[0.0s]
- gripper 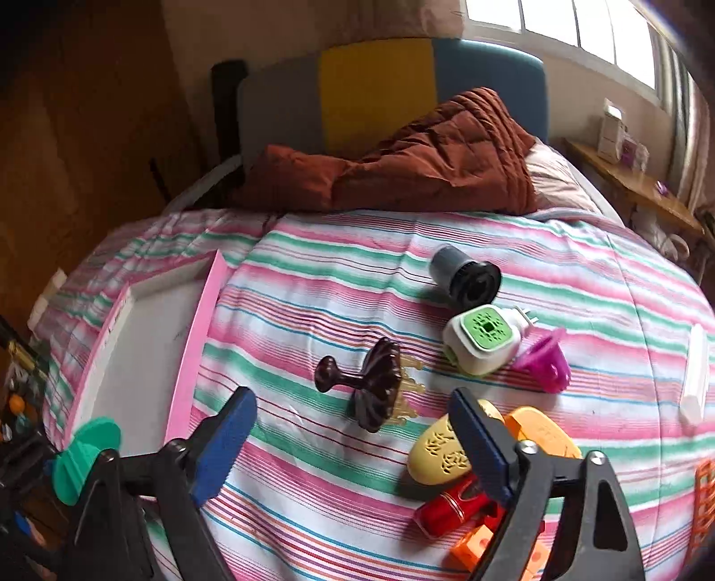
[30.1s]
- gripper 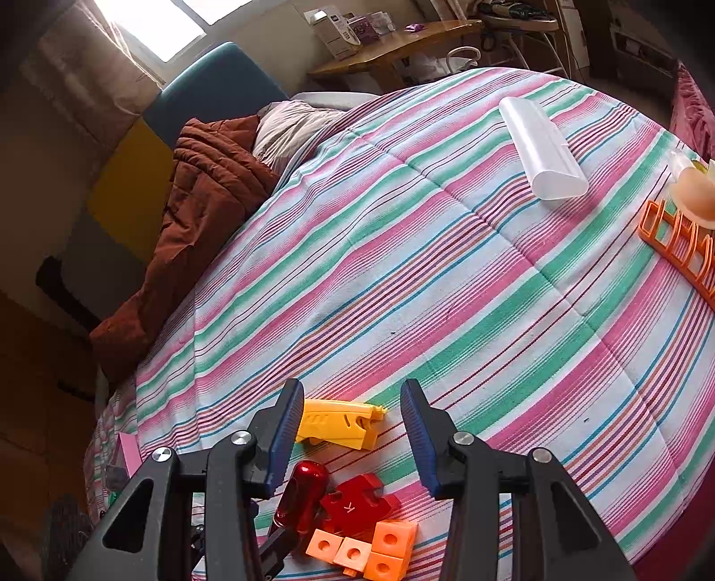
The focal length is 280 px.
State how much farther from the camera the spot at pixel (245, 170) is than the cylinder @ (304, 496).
225mm.
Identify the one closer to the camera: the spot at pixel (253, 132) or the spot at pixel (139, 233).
The spot at pixel (253, 132).
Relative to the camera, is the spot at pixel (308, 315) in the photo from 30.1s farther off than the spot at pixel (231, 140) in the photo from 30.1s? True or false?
False.
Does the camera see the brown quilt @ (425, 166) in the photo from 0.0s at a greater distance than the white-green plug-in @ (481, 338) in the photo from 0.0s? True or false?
True.
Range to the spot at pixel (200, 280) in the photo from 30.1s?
368mm.
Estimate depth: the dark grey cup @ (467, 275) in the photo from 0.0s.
221mm.
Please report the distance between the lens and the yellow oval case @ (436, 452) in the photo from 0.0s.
148mm.
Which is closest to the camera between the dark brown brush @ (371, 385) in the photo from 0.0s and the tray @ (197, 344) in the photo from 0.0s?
The dark brown brush.
